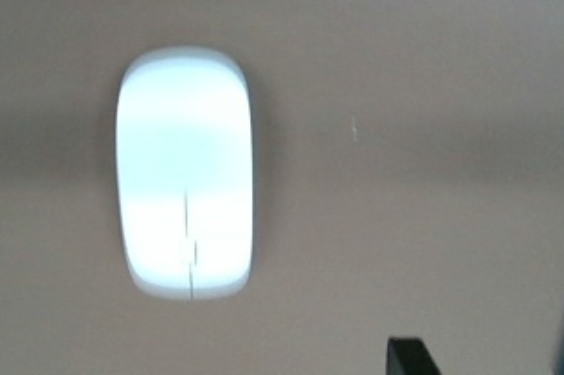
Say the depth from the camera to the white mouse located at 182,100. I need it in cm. About 30.3 cm.
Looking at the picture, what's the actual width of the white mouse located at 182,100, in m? About 0.060 m.
